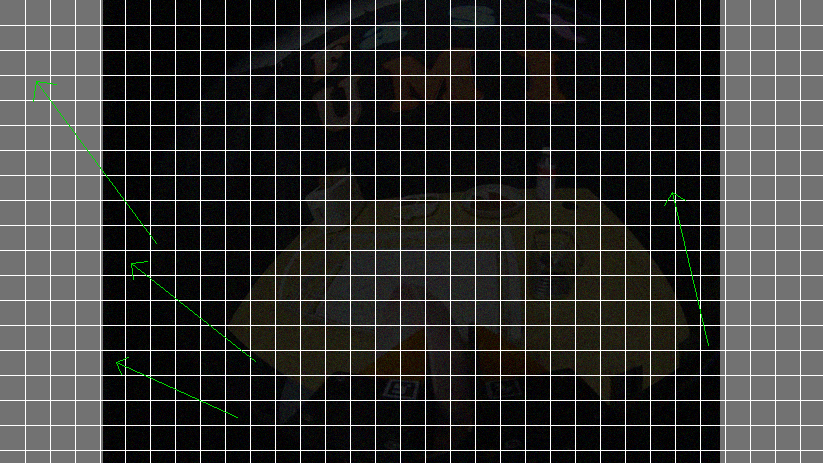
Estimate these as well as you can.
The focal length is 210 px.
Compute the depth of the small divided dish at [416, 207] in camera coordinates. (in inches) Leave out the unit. 26.6
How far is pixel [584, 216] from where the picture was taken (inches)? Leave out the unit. 16.7
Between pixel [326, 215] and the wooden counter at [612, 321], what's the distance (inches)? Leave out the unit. 30.3
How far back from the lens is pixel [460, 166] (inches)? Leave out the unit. 28.6
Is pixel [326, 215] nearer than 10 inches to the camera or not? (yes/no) No.
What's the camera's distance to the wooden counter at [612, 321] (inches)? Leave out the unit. 7.1
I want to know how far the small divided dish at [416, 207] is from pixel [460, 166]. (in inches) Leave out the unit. 9.8
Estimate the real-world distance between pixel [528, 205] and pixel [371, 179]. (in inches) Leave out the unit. 25.2
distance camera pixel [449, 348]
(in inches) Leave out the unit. 3.6
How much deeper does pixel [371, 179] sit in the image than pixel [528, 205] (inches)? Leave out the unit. 13.2
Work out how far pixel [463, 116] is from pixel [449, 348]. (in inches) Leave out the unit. 29.3
